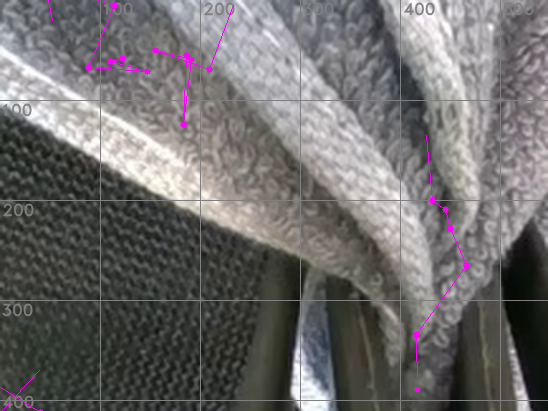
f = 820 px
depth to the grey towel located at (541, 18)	122mm.
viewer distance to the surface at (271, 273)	109mm.
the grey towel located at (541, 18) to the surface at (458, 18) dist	22mm.
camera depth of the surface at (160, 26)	103mm.
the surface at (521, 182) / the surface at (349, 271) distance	27mm.
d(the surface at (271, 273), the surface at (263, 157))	16mm.
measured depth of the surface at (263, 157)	106mm.
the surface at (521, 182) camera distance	114mm.
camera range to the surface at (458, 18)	107mm.
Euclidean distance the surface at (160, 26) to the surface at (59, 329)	39mm.
